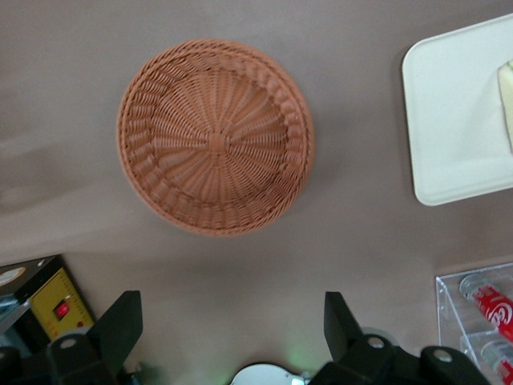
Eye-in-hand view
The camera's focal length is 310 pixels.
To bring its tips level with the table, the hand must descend 375 millimeters.
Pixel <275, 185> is 23 millimeters above the table.
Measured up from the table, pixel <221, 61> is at 32 millimeters.
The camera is 508 millimeters above the table.
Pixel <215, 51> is 59 millimeters above the table.
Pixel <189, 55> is 54 millimeters above the table.
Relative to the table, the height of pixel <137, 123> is 38 millimeters.
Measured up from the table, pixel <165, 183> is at 19 millimeters.
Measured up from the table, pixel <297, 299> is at 0 millimeters.
